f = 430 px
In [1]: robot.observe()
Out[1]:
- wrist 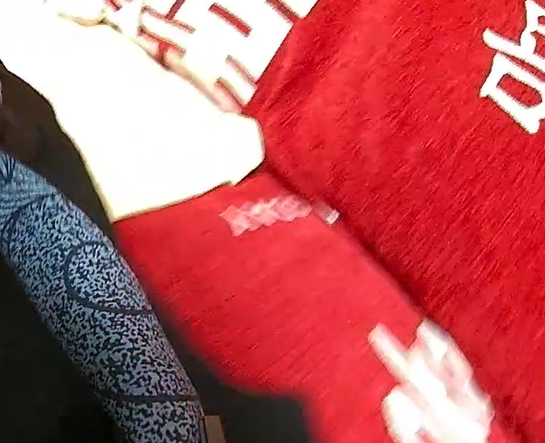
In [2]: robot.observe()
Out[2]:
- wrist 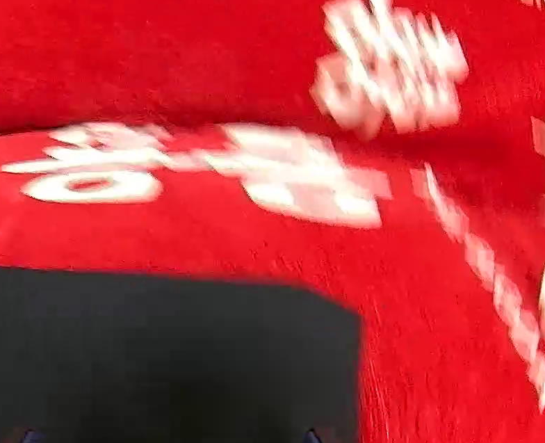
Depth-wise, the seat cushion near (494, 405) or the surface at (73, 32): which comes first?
The seat cushion near (494, 405).
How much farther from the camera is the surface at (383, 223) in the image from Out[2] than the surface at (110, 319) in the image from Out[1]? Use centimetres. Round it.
27 centimeters.
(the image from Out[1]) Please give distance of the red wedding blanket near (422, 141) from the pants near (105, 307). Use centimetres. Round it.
38 centimeters.
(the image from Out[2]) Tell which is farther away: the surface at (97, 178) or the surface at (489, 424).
The surface at (97, 178).
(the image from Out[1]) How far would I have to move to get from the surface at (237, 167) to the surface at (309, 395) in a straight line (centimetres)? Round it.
27 centimeters.
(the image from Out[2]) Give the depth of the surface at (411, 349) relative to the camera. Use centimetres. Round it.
25 centimeters.
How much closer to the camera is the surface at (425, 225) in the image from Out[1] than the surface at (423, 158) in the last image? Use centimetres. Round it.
10 centimeters.
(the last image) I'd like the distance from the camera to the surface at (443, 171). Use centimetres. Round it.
51 centimeters.
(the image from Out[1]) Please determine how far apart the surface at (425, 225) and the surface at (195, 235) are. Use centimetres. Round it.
23 centimeters.
